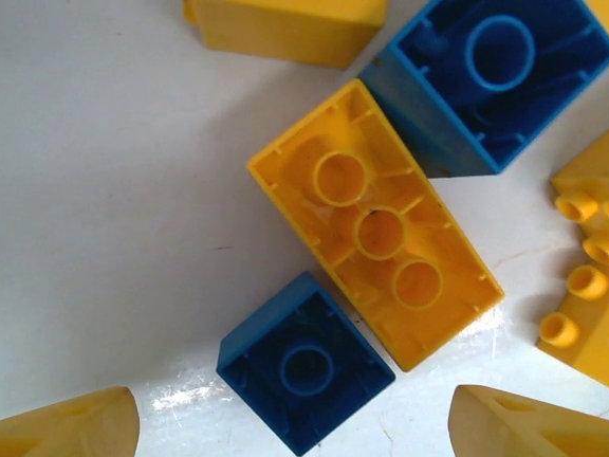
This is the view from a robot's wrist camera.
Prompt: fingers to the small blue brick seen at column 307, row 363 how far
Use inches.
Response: 0.6 in

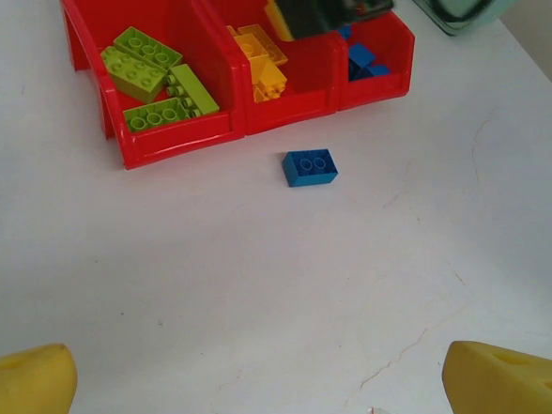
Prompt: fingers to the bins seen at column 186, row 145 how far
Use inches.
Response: 10.4 in

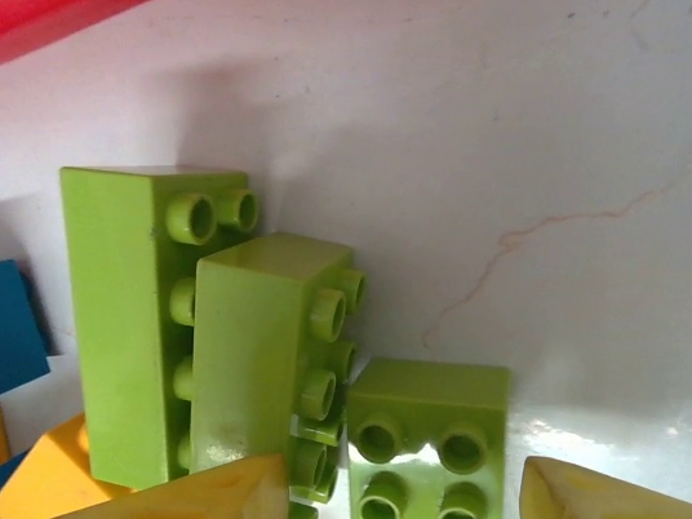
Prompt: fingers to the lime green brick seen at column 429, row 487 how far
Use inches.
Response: 0.4 in

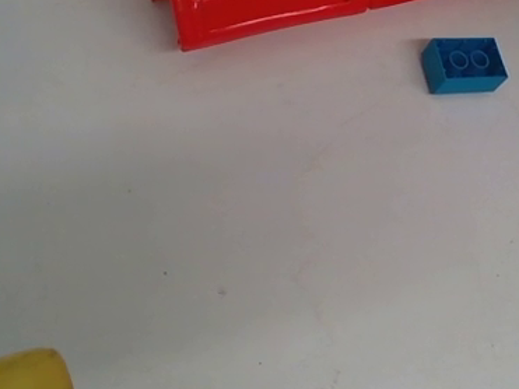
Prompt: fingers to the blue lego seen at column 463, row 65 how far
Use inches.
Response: 11.4 in

